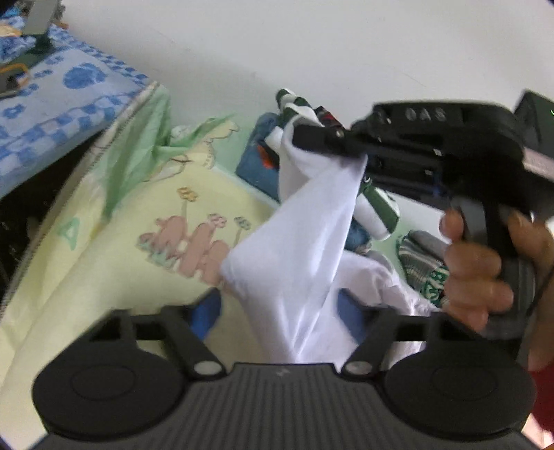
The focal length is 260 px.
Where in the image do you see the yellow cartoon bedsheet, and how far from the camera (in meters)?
(104,263), 0.138 meters

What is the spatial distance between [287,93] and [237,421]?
38.0 centimetres

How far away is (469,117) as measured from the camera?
0.088 m

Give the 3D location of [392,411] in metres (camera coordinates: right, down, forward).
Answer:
(0.024, 0.040, 0.043)

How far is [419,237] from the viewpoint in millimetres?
515

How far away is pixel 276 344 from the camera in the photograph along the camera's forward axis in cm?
14.6

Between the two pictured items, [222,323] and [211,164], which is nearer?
[222,323]

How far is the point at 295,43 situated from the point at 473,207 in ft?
1.398

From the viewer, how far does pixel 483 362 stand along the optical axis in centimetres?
4.9

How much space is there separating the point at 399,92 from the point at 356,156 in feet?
1.236

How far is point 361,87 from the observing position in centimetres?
41.8

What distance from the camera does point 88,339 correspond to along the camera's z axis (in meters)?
0.060

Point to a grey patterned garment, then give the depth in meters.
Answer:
(422, 263), 0.478 meters

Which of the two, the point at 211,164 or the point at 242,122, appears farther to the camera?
the point at 242,122

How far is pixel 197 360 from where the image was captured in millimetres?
62

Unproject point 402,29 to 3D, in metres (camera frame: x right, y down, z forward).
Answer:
(0.218, -0.371, 0.331)

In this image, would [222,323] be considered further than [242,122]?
No

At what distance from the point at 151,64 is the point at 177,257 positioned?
1.527 feet

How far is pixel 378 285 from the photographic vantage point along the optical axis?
0.973 ft

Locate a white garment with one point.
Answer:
(298, 249)
